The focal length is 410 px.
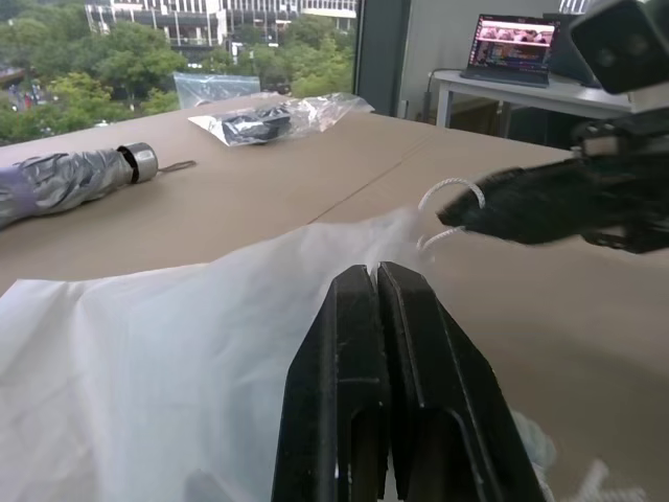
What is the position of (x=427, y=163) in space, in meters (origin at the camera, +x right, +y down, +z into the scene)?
(0.107, -0.102, 0.495)

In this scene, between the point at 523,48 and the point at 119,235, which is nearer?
the point at 119,235

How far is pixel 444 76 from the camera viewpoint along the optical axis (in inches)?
48.53

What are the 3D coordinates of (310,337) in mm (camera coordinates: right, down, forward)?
(-4, 15, 73)

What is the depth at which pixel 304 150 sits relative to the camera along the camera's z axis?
1.700 ft

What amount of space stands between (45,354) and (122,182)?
0.732 ft

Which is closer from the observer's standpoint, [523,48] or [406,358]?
[406,358]

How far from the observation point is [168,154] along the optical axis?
48.0cm

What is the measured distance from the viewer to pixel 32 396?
0.548 ft

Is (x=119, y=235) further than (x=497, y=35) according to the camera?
No

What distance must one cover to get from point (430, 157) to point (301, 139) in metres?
0.171

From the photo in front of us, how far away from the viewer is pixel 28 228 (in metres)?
0.324

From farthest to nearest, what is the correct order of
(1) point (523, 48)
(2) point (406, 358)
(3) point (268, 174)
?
(1) point (523, 48) → (3) point (268, 174) → (2) point (406, 358)

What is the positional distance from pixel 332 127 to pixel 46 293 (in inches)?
19.01

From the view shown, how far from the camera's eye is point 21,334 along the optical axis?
0.621 feet

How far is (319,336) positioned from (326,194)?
13.16 inches

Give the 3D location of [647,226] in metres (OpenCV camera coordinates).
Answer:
(0.122, -0.009, 0.162)

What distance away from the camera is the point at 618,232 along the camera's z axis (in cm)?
16.9

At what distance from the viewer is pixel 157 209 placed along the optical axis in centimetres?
36.3

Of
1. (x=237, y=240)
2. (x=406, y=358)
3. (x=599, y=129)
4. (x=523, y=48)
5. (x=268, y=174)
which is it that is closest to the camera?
(x=406, y=358)

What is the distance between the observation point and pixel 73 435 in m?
0.154

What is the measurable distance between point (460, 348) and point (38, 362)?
0.633 feet

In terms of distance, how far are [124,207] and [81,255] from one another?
7.7 centimetres
